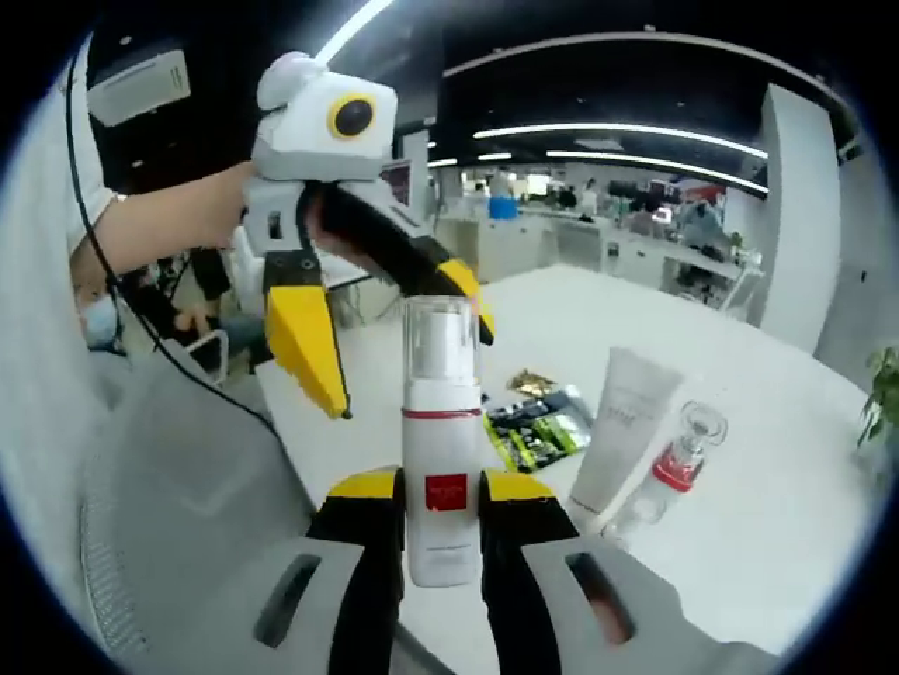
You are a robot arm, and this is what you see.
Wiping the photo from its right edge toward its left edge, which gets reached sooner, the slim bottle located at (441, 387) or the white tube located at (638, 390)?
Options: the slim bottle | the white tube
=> the white tube
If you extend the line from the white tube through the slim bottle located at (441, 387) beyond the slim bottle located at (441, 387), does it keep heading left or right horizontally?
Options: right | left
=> left
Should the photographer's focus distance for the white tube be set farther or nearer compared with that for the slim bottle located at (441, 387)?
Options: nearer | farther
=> farther
